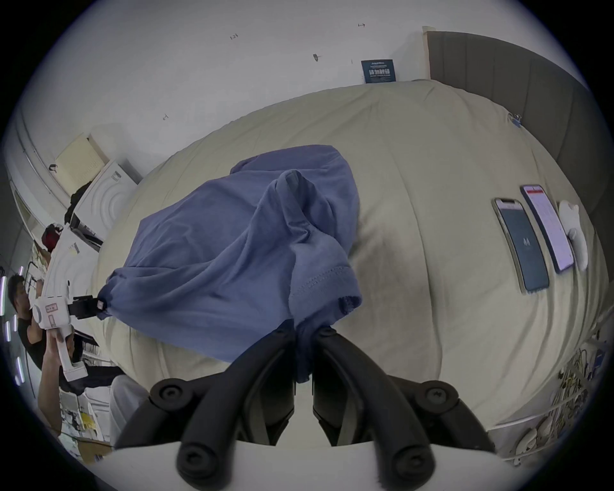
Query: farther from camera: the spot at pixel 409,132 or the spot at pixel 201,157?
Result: The spot at pixel 201,157
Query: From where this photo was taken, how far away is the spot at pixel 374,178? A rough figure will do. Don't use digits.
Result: Twenty-four centimetres
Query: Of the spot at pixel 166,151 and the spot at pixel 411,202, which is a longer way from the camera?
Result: The spot at pixel 166,151
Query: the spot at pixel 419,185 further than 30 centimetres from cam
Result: Nope
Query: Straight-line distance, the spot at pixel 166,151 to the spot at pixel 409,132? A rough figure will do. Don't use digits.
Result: One hundred forty centimetres
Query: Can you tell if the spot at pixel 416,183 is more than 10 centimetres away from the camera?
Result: Yep
